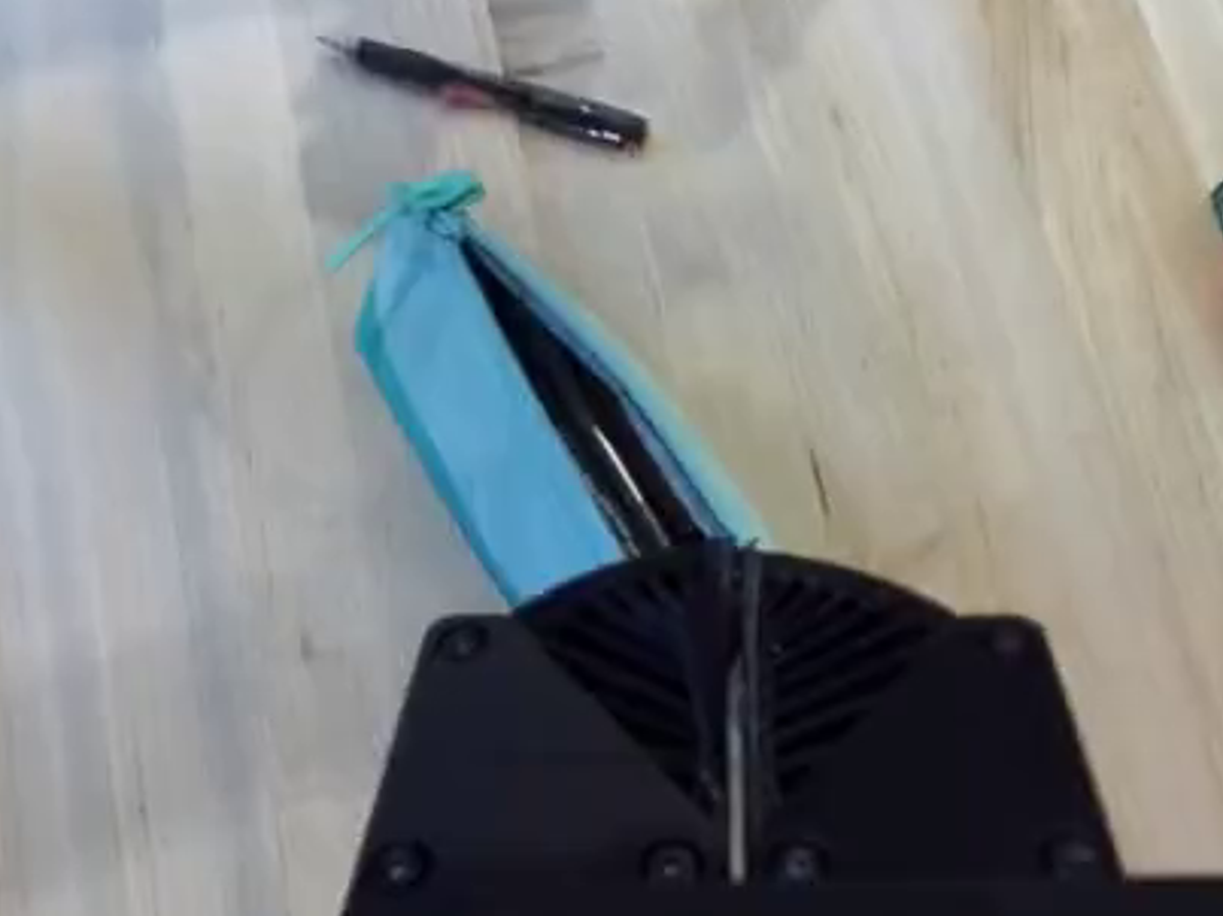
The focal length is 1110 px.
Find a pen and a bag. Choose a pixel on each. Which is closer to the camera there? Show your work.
Pen: at (490, 92), depth: about 48.4 cm
Bag: at (517, 395), depth: about 36.9 cm
Compare the depths: 36.9 < 48.4
Closer to the camera: bag
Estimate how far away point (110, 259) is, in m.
0.443
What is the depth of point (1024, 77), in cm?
54.1
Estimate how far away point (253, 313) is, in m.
0.447
